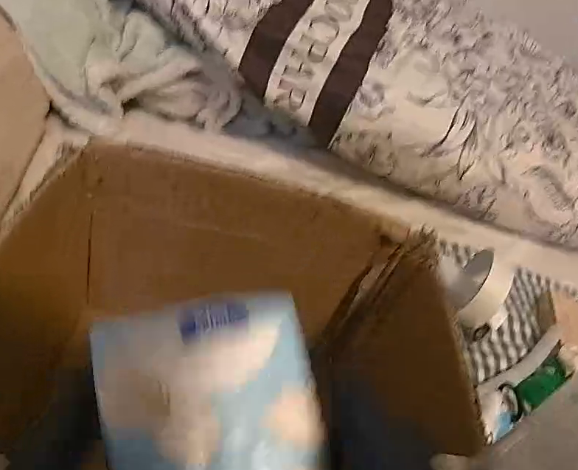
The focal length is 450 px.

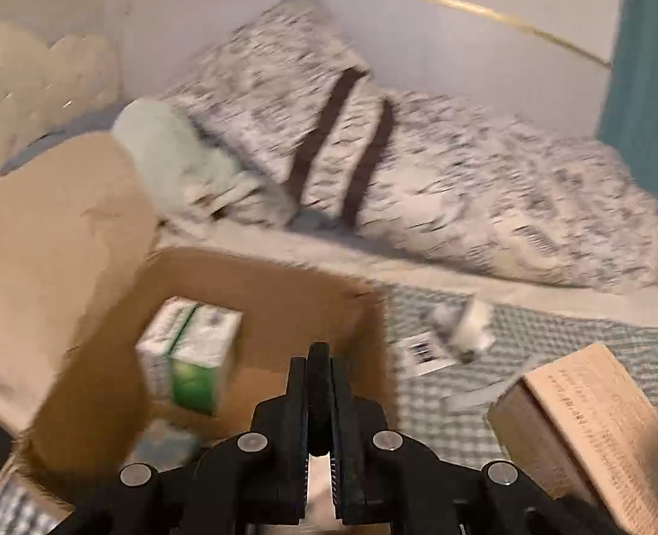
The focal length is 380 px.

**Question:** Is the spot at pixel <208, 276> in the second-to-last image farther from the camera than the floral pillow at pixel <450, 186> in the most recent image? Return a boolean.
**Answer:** False

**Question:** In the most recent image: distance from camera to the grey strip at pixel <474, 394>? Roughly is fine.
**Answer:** 425mm

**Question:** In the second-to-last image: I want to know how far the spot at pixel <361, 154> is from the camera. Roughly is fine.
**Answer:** 551mm

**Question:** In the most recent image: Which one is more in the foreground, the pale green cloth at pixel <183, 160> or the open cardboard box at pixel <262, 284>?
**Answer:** The open cardboard box

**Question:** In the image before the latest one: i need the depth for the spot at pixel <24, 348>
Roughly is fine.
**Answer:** 206mm

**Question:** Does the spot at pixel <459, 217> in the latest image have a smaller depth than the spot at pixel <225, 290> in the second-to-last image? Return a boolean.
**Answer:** False

